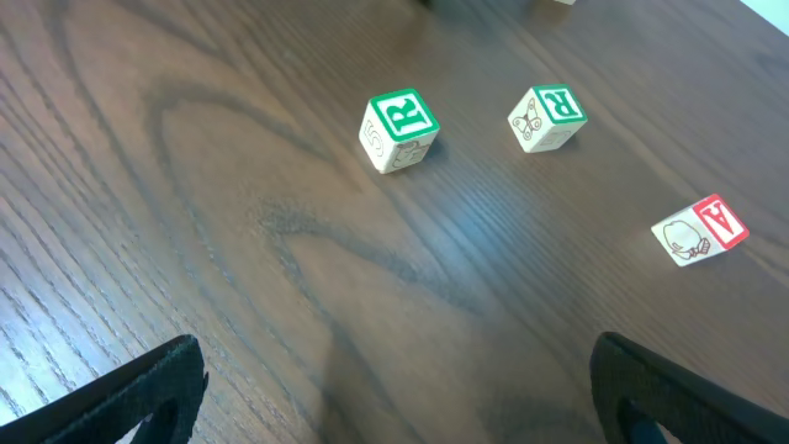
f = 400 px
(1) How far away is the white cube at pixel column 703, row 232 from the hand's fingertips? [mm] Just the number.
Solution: 228
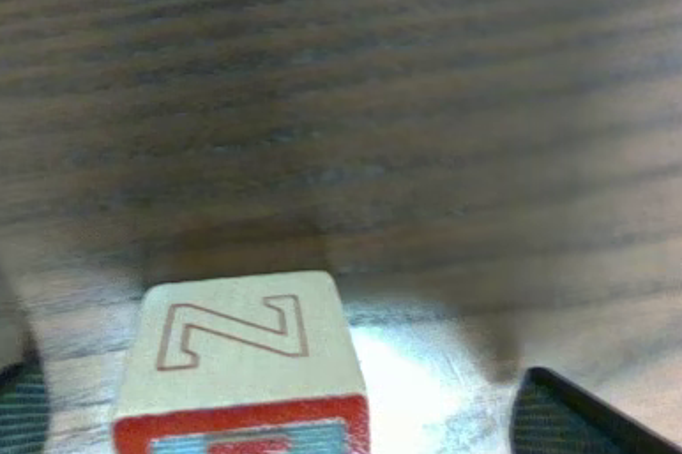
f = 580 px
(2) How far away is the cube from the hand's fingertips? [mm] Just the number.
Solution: 33
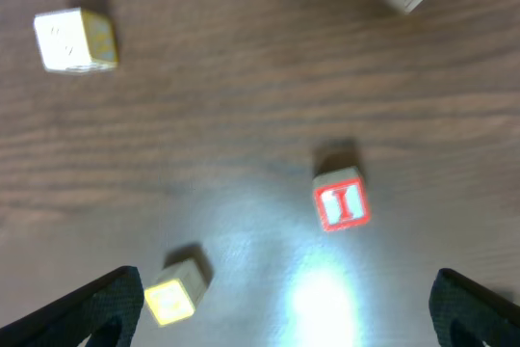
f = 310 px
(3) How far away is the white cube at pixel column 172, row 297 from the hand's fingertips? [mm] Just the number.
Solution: 158
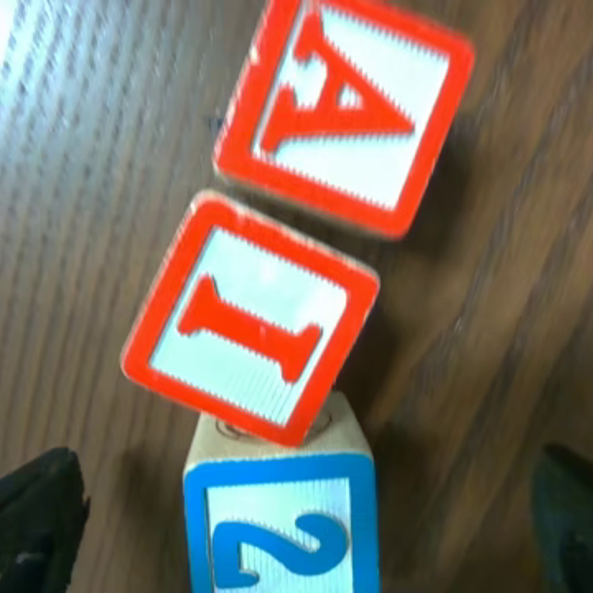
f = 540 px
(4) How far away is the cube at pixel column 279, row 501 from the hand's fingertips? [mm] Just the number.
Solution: 14
